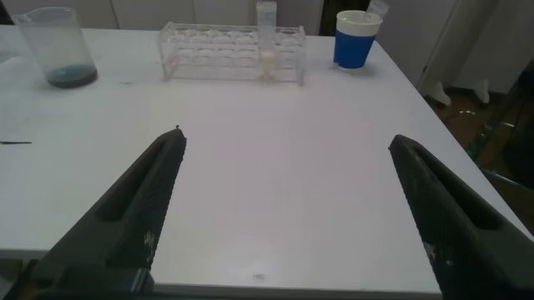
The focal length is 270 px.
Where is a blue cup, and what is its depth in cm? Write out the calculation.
Location: (359, 25)
Endpoints: (335, 38), (372, 41)
Size in pixels = sqrt((372 - 335)^2 + (41 - 38)^2) = 37 px
Real size ≈ 6.4 cm
Depth = focal length * real size / size in pixels = 270 * 6.4 / 37 = 46.7 cm
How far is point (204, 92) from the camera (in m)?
0.437
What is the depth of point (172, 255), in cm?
23.1
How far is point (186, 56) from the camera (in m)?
0.466
